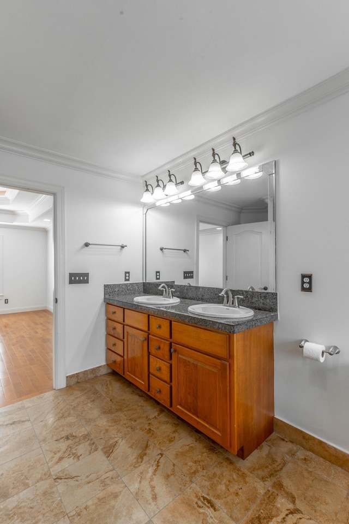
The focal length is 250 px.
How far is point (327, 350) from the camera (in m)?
1.503
